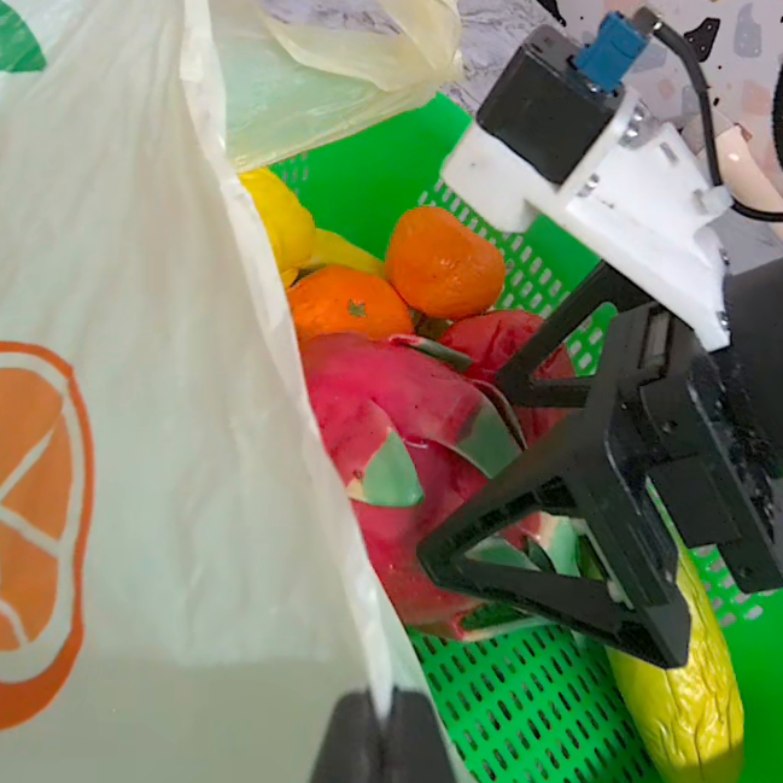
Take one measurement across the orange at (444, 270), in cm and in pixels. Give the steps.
Actual size ~ 5.6 cm
Edge pixels: (393, 233), (492, 305)
Apparent size = sqrt((492 - 393)**2 + (305 - 233)**2) = 122 px
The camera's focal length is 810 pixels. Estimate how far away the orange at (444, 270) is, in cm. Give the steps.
Depth = focal length * actual size / apparent size = 810 * 5.6 / 122 = 37.2 cm
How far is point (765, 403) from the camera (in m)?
0.215
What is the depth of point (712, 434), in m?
0.199
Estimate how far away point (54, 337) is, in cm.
14.7
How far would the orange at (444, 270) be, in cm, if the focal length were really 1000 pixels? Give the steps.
Depth = focal length * actual size / apparent size = 1000 * 5.6 / 122 = 45.9 cm
